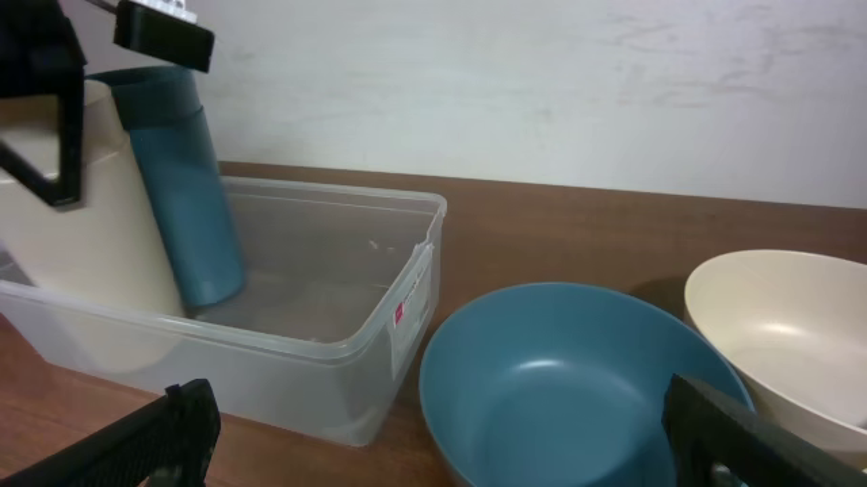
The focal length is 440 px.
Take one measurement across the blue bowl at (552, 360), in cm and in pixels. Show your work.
Real span ≈ 16.6 cm
Opposite edges: (420, 384), (743, 384)
Span in pixels = 743 − 420 = 323 px
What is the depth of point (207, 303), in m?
0.405
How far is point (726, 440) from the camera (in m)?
0.075
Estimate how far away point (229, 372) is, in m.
0.262
